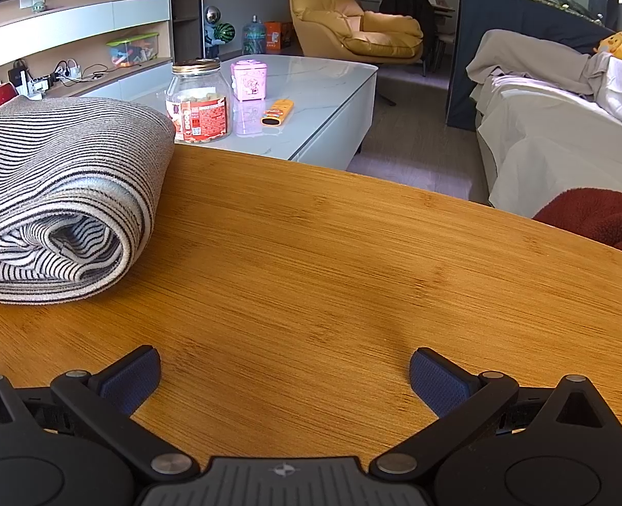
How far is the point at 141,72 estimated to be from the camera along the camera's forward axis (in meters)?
2.206

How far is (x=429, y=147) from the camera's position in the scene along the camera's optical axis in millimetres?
1802

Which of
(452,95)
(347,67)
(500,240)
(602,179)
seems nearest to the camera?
(500,240)

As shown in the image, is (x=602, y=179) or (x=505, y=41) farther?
(x=505, y=41)

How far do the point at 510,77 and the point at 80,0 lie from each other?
2404 millimetres

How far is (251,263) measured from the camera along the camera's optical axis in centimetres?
20.7

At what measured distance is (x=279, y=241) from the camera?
22.5cm

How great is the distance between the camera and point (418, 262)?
217 millimetres

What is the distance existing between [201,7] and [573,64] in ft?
9.087

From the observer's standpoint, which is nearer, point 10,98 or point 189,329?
point 189,329

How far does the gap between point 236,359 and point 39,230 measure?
110 millimetres

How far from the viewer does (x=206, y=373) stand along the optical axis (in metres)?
0.148

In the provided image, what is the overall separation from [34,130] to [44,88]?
7.574 feet

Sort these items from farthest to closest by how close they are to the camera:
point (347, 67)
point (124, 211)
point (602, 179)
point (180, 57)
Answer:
point (180, 57), point (347, 67), point (602, 179), point (124, 211)

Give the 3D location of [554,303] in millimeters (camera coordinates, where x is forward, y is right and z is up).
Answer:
(192, 145, -29)

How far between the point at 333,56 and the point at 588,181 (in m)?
1.754

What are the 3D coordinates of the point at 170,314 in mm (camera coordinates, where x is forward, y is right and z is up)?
(168, -65, -29)

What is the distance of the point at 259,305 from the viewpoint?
0.592 ft

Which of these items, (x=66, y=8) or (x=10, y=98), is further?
(x=66, y=8)

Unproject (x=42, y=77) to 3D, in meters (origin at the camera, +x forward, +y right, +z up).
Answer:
(1.763, -1.661, 1.128)

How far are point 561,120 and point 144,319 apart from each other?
1186 mm

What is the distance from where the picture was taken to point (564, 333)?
17.4 centimetres

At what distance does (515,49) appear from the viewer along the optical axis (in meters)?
1.557
